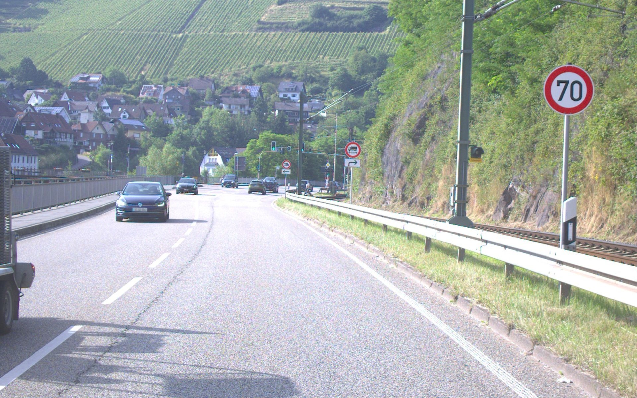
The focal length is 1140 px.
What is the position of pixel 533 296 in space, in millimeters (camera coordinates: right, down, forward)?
(2300, 1067, 12064)

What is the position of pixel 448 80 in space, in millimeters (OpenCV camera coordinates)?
(8059, -6977, 69561)

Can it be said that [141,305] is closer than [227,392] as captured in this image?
No

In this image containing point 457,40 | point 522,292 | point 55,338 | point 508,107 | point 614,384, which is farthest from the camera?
point 457,40

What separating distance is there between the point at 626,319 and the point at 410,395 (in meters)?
3.40

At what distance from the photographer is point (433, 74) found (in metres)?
77.1

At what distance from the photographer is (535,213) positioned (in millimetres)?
46200

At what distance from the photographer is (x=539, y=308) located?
35.8 feet

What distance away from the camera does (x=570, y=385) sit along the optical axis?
27.4ft

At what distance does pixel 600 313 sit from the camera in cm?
1047

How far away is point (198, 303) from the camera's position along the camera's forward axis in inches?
550

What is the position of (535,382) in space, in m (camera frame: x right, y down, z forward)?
(1.66, 1.41, 8.62)

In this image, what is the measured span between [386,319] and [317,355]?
274 cm

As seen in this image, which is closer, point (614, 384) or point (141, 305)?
point (614, 384)

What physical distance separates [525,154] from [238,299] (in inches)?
1396

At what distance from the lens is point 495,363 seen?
951 centimetres

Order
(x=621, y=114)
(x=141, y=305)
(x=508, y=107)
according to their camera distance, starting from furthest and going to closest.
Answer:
(x=508, y=107), (x=621, y=114), (x=141, y=305)

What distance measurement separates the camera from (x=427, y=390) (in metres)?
8.31

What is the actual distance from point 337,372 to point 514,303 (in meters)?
3.14

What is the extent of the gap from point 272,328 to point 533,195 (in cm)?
3664

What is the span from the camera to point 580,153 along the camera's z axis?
42.5 m

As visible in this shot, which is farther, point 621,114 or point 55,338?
point 621,114

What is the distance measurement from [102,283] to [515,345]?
7815 mm
